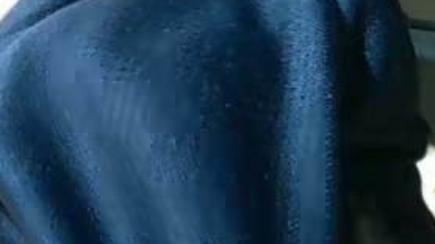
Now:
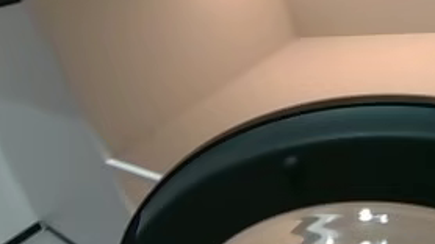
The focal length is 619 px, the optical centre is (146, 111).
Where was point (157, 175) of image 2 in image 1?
hidden
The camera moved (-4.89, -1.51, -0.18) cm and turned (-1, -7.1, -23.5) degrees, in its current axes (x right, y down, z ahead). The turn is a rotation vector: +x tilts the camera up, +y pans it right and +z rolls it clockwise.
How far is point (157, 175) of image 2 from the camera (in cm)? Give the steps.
Match in image 1: hidden, so can't triangulate
Depth by eye: about 91.6 cm
